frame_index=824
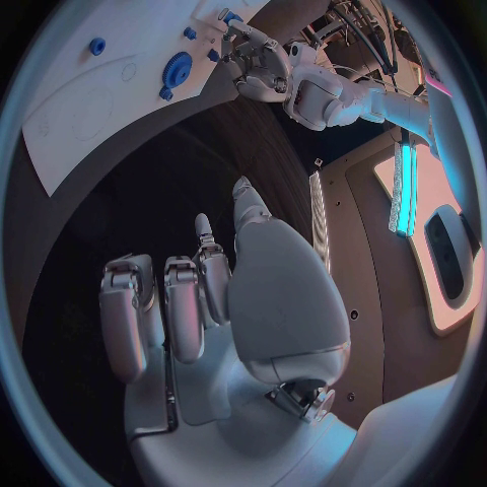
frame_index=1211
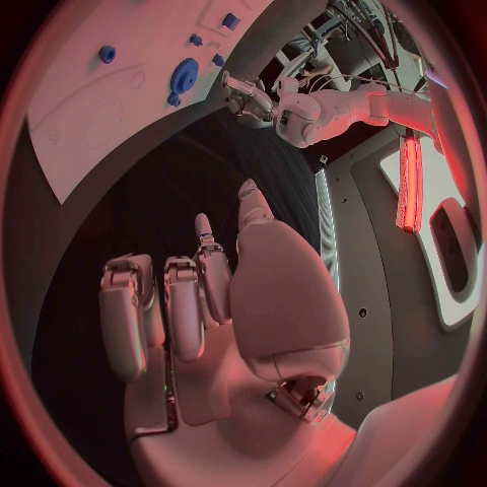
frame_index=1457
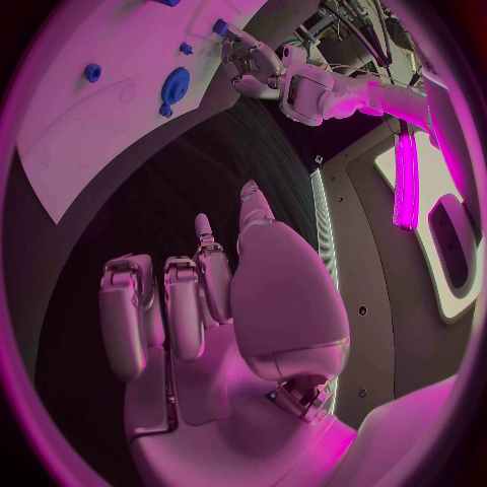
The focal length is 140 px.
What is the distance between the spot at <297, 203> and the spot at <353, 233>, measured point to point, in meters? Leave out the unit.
0.76

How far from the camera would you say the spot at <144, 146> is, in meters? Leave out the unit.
0.24

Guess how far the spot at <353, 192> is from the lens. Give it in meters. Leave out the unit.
1.50

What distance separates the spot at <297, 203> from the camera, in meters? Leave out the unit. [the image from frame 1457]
1.58

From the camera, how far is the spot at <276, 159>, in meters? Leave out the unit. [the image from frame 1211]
1.40

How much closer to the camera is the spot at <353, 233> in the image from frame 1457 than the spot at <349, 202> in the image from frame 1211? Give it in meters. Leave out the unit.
0.24

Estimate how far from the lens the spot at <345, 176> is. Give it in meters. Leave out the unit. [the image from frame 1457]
1.74

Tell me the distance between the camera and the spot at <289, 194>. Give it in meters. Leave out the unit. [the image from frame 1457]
1.50

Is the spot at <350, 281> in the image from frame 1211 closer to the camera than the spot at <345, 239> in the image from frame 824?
yes

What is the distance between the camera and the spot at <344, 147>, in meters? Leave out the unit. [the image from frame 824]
1.97

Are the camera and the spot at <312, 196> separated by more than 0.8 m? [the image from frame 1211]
yes

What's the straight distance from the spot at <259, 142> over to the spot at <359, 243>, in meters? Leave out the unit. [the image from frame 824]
1.45

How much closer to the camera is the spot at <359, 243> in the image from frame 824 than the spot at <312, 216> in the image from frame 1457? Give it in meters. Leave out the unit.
0.65

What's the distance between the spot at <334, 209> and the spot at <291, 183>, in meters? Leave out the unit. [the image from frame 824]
0.74

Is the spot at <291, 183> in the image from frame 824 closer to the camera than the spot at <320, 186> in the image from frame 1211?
yes

